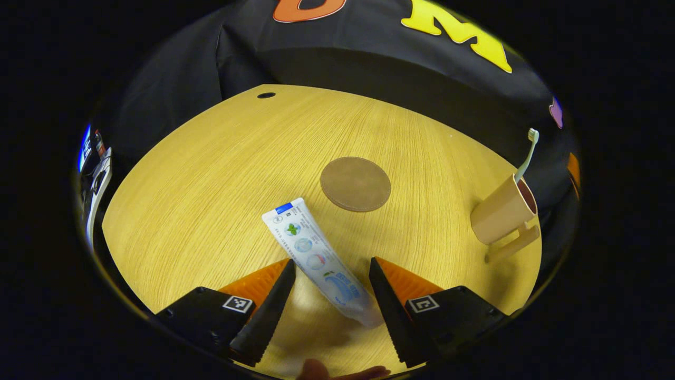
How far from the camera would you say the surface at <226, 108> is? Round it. 35 centimetres.
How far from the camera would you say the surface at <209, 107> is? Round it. 45 centimetres.
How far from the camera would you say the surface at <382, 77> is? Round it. 35 centimetres.
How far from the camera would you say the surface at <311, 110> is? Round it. 35 centimetres.
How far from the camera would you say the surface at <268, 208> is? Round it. 18 centimetres.
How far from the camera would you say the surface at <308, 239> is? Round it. 14 centimetres.
